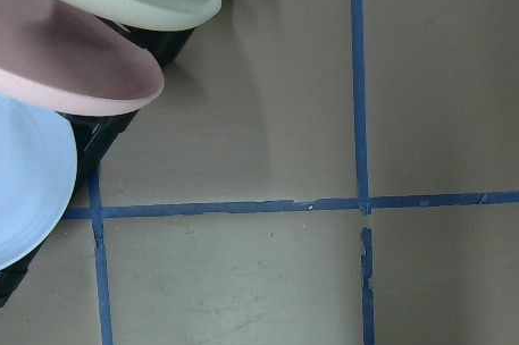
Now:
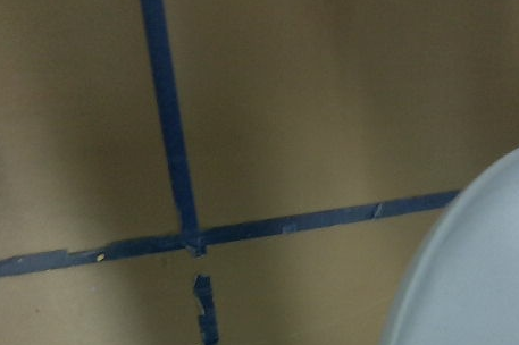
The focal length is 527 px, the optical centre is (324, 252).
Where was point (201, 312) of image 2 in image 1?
[363, 253]
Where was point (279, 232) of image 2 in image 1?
[417, 205]
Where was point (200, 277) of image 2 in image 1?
[365, 229]
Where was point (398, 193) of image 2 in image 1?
[497, 187]
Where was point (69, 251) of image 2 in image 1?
[295, 201]
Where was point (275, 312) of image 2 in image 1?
[410, 261]
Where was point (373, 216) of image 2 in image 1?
[479, 201]
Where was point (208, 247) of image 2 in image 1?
[372, 210]
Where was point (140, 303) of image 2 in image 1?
[328, 241]
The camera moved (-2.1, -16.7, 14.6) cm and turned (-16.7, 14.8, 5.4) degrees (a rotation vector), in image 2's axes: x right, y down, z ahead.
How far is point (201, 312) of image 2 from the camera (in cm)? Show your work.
Same point in image 1: (363, 253)
Lens distortion: small
Without the rotation = (363, 253) rotated by (16.7, -14.8, -5.4) degrees = (216, 96)
Parallax in y = 96 − 312 = -216 px
Pixels from centre = 96 − 252 = -156 px
Depth = (focal length × move down − pixels from centre × move ahead) ÷ parallax = (527 × (-16.7) − (-156) × 14.6) ÷ (-216) = (-8800.9 − (-2277.6)) ÷ (-216) = -6523.3 ÷ (-216) = 30.2 cm
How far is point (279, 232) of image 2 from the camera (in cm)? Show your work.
Same point in image 1: (417, 205)
Lens distortion: small
Without the rotation = (417, 205) rotated by (16.7, -14.8, -5.4) degrees = (268, 39)
Parallax in y = 39 − 232 = -193 px
Pixels from centre = 39 − 252 = -213 px
Depth = (focal length × move down − pixels from centre × move ahead) ÷ parallax = (527 × (-16.7) − (-213) × 14.6) ÷ (-193) = (-8800.9 − (-3109.8)) ÷ (-193) = -5691.1 ÷ (-193) = 29.5 cm
